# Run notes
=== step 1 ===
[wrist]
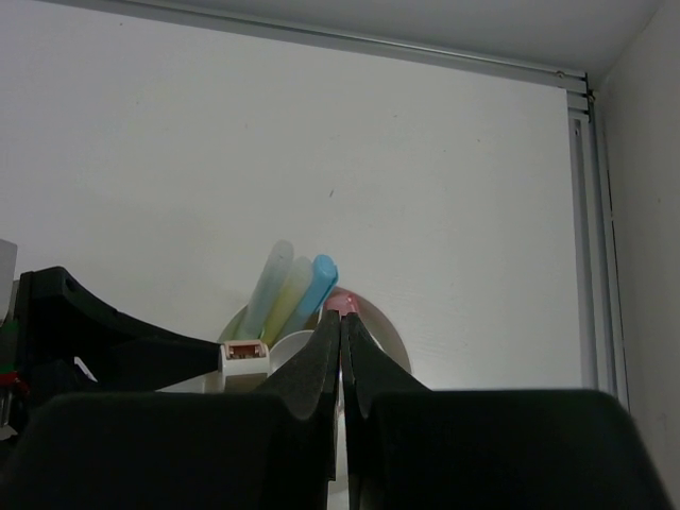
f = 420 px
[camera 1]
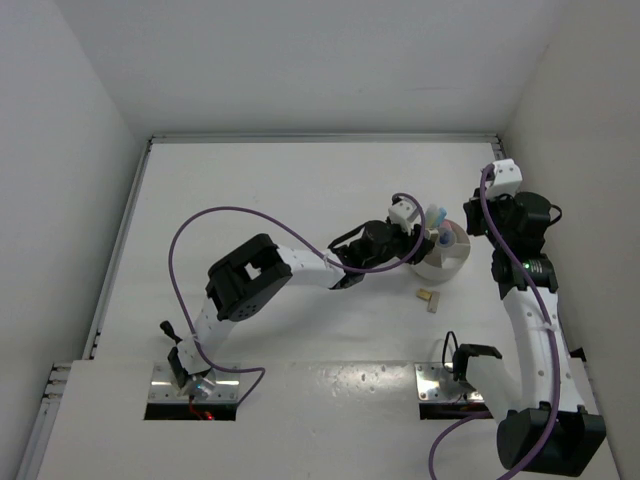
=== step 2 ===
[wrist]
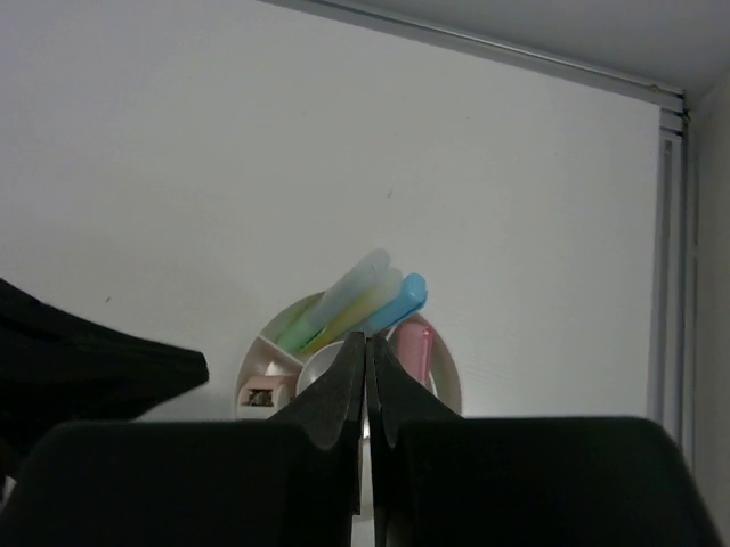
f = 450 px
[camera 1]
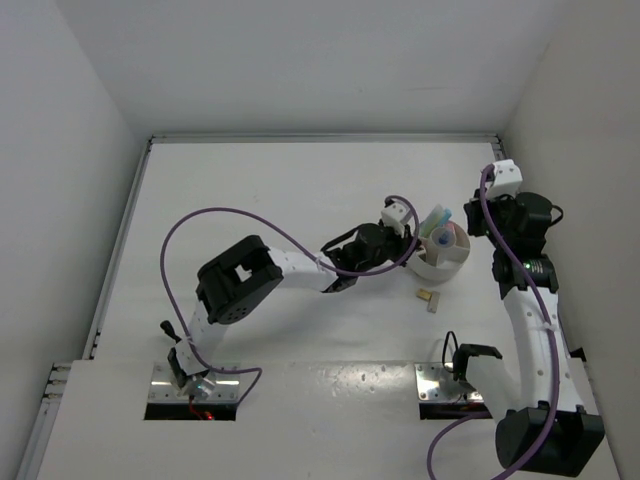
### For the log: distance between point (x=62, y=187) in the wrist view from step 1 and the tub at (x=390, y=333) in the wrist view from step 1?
About 38.8 cm.

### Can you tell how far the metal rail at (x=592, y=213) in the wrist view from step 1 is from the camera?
About 48.7 cm.

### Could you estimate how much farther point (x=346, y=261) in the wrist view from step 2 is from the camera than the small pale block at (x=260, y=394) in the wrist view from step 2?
About 13.0 cm.

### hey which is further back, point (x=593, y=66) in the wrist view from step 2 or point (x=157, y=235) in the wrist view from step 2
Point (x=593, y=66) in the wrist view from step 2.

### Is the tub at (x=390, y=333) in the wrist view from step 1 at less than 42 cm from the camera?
Yes.

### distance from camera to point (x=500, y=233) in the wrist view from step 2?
About 44.2 cm.

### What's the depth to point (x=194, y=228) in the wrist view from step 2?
About 42.3 cm.

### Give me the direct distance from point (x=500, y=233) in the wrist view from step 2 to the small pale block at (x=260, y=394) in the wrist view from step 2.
About 27.7 cm.

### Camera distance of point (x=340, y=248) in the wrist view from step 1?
About 43.5 cm.

